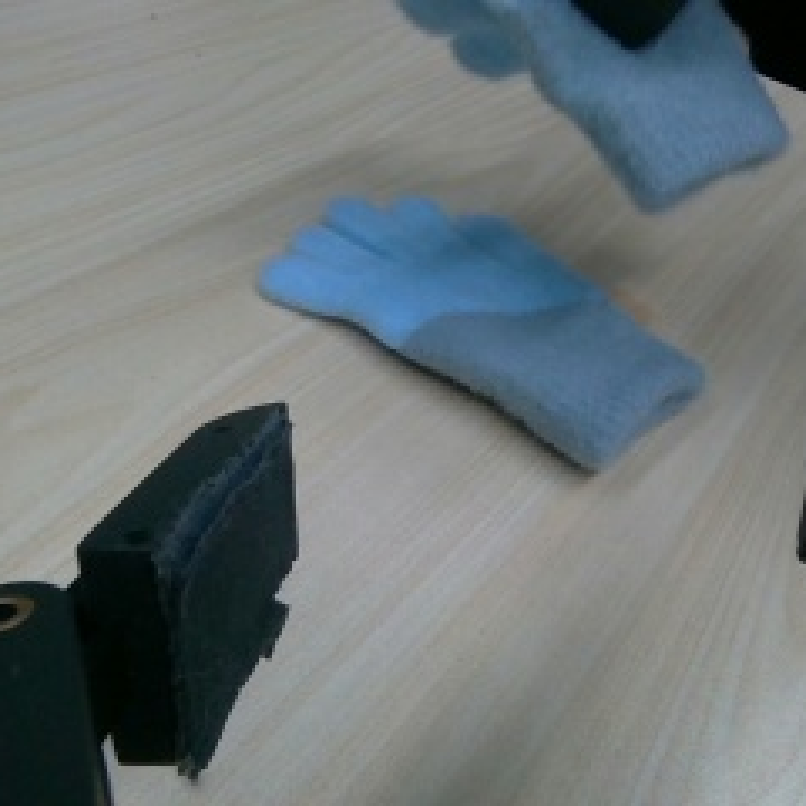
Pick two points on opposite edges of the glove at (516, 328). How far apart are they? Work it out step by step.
Real span ≈ 13.1 cm
Endpoints: (321, 225), (674, 413)
Apparent span = √((674 − 321)² + (413 − 225)²) = 400 px
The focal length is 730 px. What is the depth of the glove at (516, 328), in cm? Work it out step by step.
Depth = focal length × real span / apparent span = 730 × 13.1 / 400 = 23.9 cm
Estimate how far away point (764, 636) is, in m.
0.170
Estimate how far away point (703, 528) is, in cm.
18.9
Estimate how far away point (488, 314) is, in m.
0.214
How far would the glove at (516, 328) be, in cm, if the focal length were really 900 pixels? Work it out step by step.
Depth = focal length × real span / apparent span = 900 × 13.1 / 400 = 29.5 cm
